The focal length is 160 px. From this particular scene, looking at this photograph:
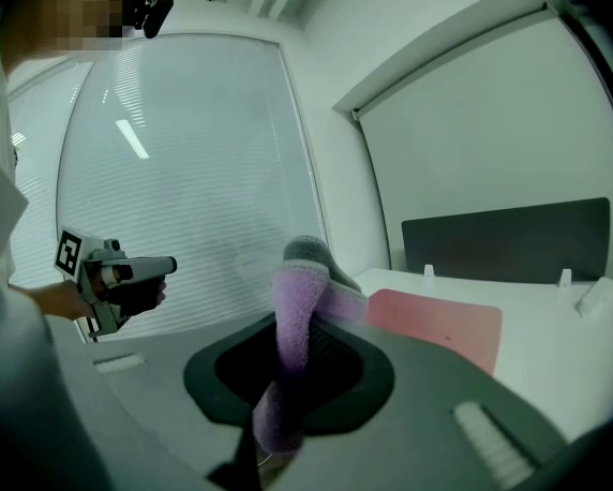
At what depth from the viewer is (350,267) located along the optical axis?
0.889 m

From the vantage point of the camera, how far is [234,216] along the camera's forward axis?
2.002 ft

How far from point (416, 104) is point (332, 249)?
0.899 m

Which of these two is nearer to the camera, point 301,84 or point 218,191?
point 218,191

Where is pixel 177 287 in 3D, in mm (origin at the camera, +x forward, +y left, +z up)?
(500, 479, -167)

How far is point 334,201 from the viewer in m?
0.829

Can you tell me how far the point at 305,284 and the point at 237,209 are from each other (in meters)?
0.621

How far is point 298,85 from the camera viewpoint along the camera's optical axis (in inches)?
28.14

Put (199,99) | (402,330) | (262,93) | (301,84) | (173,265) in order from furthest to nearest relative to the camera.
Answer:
1. (301,84)
2. (262,93)
3. (199,99)
4. (402,330)
5. (173,265)

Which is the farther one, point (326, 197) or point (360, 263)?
point (360, 263)

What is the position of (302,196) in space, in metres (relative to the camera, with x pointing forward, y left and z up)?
(0.773, 0.017, 0.239)

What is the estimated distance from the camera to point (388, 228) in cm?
96.3

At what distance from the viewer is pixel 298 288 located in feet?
0.286

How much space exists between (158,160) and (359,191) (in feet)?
3.356

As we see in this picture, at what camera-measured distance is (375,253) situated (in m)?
1.001

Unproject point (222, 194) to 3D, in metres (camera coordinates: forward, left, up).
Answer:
(0.583, 0.336, 0.202)

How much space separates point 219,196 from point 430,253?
0.913m

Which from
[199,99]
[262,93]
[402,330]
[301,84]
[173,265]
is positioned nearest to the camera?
[173,265]

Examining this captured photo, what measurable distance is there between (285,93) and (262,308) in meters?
1.148

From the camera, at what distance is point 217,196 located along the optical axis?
0.572 metres

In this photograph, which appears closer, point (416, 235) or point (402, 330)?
point (402, 330)

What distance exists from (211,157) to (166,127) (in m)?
0.253

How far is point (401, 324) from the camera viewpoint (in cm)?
43.0
